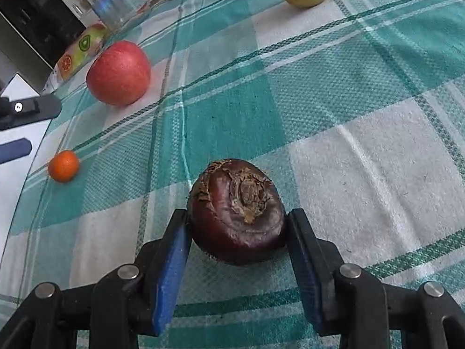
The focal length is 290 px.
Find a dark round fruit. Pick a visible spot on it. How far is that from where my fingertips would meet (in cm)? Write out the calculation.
Where the fingertips would meet: pixel (240, 223), depth ≈ 12.9 cm
Dark round fruit: pixel (236, 210), depth ≈ 10.9 cm
Forward = object depth - fingertip depth = 10.9 - 12.9 = -2.0 cm
Right of the fingertips ≈ -0.1 cm
Down from the fingertips ≈ -1.1 cm
Total distance = sqrt(forward^2 + right^2 + down^2) = sqrt((-2.0)^2 + (-0.1)^2 + (-1.1)^2) = 2.3 cm
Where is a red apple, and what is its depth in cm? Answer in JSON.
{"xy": [117, 80], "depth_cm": 24.7}
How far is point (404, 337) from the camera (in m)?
0.059
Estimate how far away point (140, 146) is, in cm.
22.1
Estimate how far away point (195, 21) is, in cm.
33.4
